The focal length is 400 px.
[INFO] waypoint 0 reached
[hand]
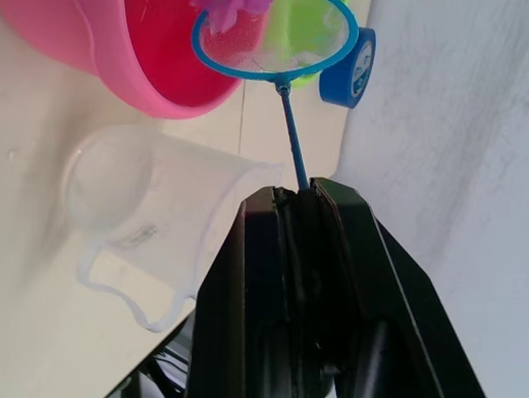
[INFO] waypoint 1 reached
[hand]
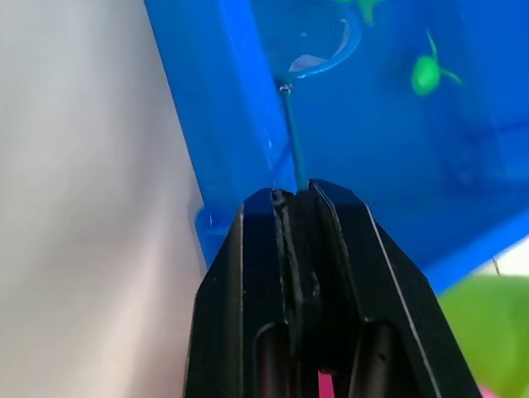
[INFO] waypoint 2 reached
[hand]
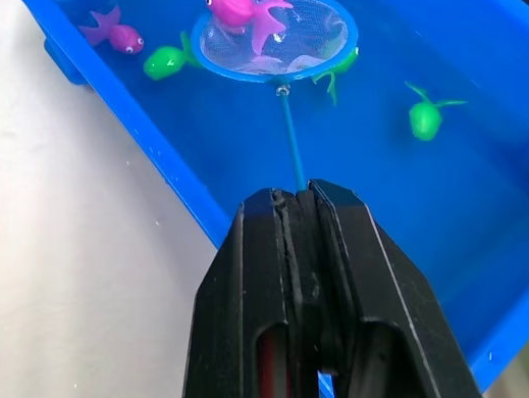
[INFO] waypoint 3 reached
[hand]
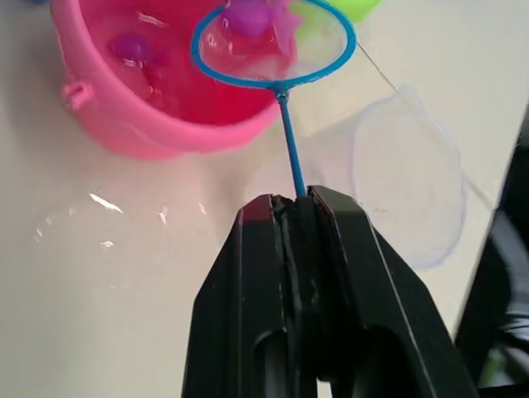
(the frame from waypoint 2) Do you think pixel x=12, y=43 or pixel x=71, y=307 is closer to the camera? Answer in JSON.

{"estimate": "pixel x=71, y=307"}

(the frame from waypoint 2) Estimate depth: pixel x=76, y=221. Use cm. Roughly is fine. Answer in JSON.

{"estimate_cm": 23}

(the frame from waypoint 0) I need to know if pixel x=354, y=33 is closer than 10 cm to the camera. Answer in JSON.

{"estimate": false}

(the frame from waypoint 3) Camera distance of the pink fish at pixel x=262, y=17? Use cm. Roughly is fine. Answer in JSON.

{"estimate_cm": 19}

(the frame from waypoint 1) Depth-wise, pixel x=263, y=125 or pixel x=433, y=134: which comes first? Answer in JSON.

{"estimate": "pixel x=263, y=125"}

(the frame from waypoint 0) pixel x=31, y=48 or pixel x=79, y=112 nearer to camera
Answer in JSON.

{"estimate": "pixel x=31, y=48"}

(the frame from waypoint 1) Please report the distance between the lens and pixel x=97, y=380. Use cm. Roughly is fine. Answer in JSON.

{"estimate_cm": 17}

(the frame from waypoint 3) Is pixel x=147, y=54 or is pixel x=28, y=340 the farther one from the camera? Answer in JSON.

{"estimate": "pixel x=147, y=54"}

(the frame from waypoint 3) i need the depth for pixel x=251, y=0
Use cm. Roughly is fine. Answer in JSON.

{"estimate_cm": 19}

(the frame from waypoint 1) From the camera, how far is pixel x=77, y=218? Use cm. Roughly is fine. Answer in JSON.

{"estimate_cm": 17}

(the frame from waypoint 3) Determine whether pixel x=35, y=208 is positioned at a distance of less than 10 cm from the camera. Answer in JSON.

{"estimate": false}

